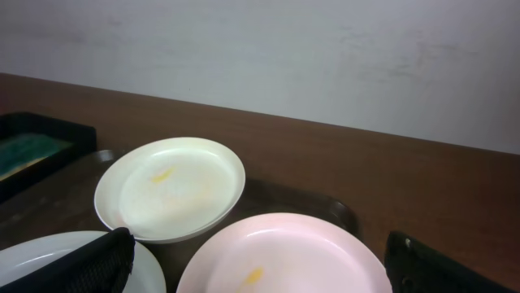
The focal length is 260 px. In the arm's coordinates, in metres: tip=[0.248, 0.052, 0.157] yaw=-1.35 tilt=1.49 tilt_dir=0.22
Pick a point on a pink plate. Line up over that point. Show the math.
Pink plate: pixel (280, 252)
Going straight down, the gripper lands: below the picture
Error right in the picture ~ 0.034 m
Error up in the picture ~ 0.128 m
Picture right, in the arm's axes = (cos(yaw), sin(yaw)) = (cos(-1.35), sin(-1.35)) = (0.219, -0.976)
Picture up, in the arm's axes = (-sin(yaw), cos(yaw)) = (0.976, 0.219)
Move = error right * picture right + error up * picture up = 0.034 * (0.219, -0.976) + 0.128 * (0.976, 0.219) = (0.132, -0.005) m
New position = tip + move = (0.248, 0.052) + (0.132, -0.005) = (0.380, 0.047) m
Distance to move = sqrt(0.132**2 + (-0.005)**2) = 0.132 m
Lined up before moving (within 0.02 m)? 0.132 >= 0.02, so no
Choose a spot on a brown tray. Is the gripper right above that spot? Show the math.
Brown tray: pixel (51, 210)
Going straight down, the gripper lands: below the picture
Error right in the picture ~ -0.251 m
Error up in the picture ~ 0.176 m
Picture right, in the arm's axes = (cos(yaw), sin(yaw)) = (cos(-1.35), sin(-1.35)) = (0.219, -0.976)
Picture up, in the arm's axes = (-sin(yaw), cos(yaw)) = (0.976, 0.219)
Move = error right * picture right + error up * picture up = -0.251 * (0.219, -0.976) + 0.176 * (0.976, 0.219) = (0.117, 0.284) m
New position = tip + move = (0.248, 0.052) + (0.117, 0.284) = (0.365, 0.336) m
Distance to move = sqrt(0.117**2 + 0.284**2) = 0.307 m
Lined up (within 0.02 m)? 0.307 >= 0.02, so no
